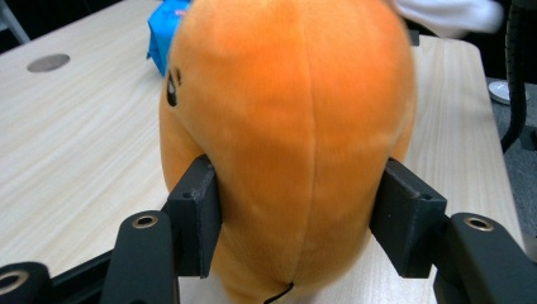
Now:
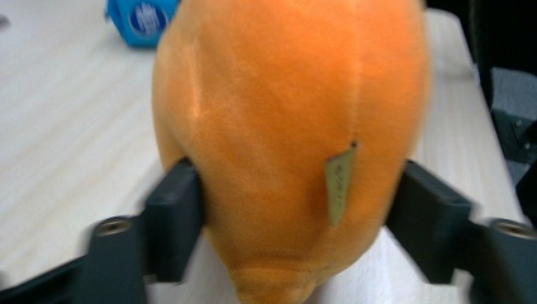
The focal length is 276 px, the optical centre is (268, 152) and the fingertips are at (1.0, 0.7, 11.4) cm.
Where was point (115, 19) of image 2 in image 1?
[154, 56]
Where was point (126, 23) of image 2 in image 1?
[163, 59]
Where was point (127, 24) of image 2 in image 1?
[164, 61]
